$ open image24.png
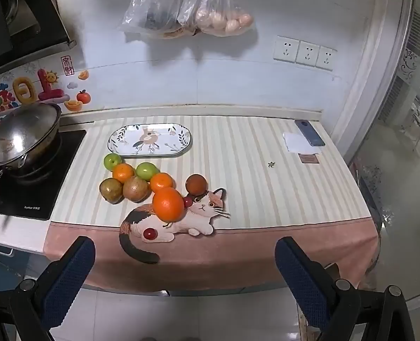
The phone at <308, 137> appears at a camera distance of 78.0 cm.
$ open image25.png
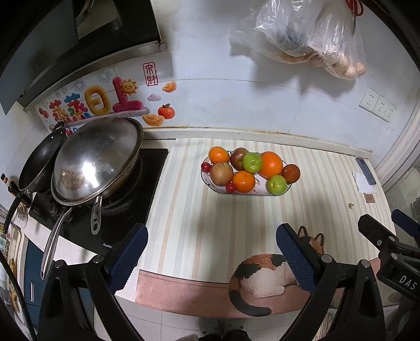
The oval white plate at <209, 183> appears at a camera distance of 44.5 cm.
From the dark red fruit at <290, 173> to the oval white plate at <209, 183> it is 22.5 cm.
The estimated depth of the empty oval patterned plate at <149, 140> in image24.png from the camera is 70.6 cm.
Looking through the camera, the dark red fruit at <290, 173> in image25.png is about 40.0 cm away.
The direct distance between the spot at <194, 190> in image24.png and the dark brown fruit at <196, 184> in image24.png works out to 1.8 cm.
